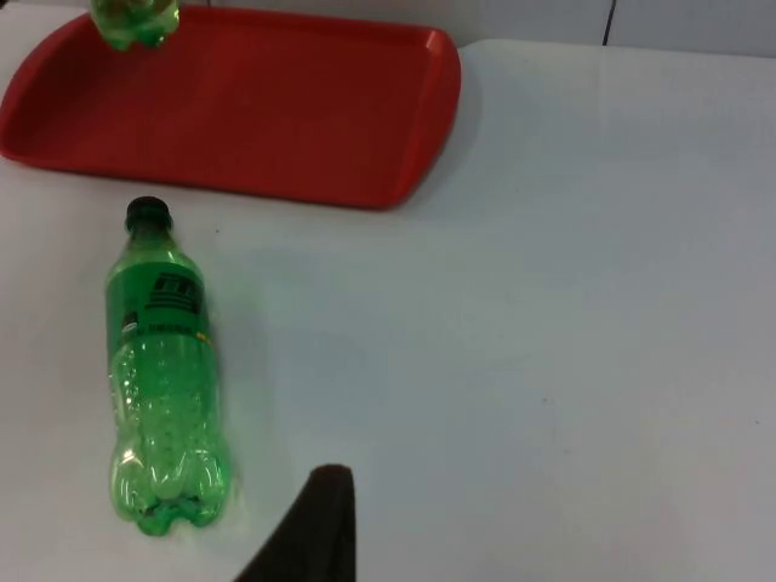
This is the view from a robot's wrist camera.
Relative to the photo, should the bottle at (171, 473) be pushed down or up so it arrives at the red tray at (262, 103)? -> Up
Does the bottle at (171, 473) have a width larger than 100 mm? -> No
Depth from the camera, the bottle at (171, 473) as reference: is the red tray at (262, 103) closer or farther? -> Farther
